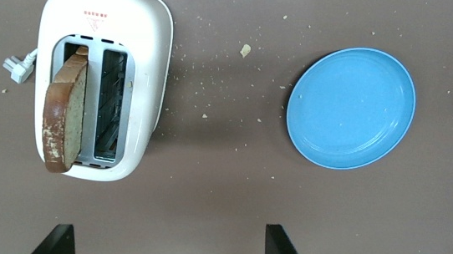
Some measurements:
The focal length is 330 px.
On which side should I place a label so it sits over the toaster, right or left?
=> Left.
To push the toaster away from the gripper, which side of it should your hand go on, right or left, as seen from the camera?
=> Right.
